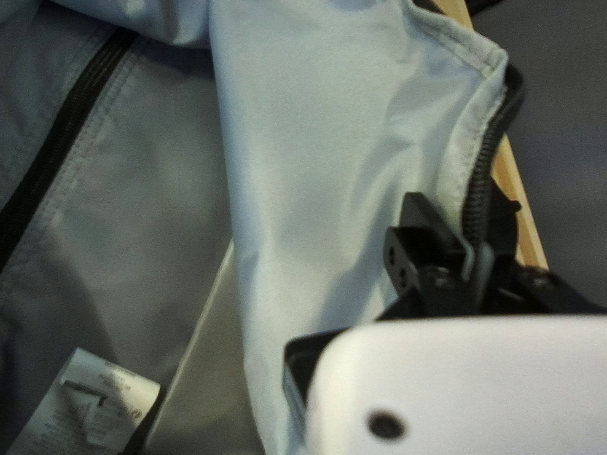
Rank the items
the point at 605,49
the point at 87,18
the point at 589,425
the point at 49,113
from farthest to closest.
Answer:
the point at 605,49
the point at 87,18
the point at 49,113
the point at 589,425

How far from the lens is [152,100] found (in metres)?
0.25

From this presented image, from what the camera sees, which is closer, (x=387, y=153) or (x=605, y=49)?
(x=387, y=153)

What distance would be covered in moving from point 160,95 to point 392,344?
0.22 m

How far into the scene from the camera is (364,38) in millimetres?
213

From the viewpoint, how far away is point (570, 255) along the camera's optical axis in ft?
2.14

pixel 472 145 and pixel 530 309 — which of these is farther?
pixel 472 145

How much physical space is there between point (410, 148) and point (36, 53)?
190 mm

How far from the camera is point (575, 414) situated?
6.9 cm

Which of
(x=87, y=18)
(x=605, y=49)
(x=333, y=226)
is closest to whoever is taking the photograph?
(x=333, y=226)

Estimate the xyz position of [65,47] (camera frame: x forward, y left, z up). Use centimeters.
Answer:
(22.1, 12.5, 9.5)

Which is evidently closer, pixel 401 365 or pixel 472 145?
pixel 401 365

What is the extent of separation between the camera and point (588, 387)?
0.240ft

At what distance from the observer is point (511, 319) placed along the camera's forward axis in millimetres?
85

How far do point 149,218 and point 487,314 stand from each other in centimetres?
17.6

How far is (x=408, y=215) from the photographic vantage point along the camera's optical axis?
0.504ft

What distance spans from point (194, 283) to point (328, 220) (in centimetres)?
10.0

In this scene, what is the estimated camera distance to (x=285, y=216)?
186 millimetres

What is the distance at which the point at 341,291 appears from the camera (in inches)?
7.04

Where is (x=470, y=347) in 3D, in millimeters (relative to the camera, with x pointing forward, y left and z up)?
(78, -28, -20)

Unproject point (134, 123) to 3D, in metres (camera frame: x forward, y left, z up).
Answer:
(0.237, 0.094, 0.058)

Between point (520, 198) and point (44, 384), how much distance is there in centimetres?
48.1

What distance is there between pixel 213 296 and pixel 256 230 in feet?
0.29
